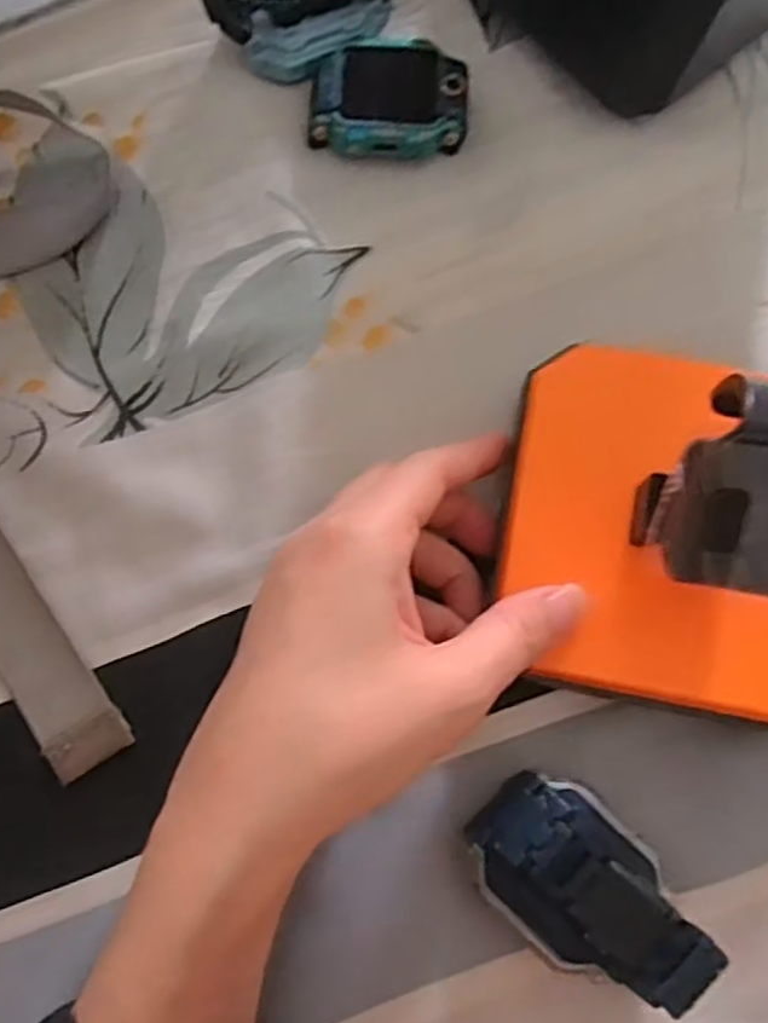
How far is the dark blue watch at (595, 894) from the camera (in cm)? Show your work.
Edges: (491, 796), (698, 1002)
Physical size: about 8.0 cm
Size in pixels = sqrt((698 - 491)^2 + (1002 - 796)^2) = 292 px
Focal length: about 840 px
Distance from the camera = focal length * physical size / size in pixels = 840 * 8.0 / 292 = 23.0 cm
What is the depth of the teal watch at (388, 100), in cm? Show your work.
Edges: (309, 100), (468, 100)
Physical size: about 5.5 cm
Size in pixels = 468 - 309 = 159 px
Distance from the camera = focal length * physical size / size in pixels = 840 * 5.5 / 159 = 29.1 cm
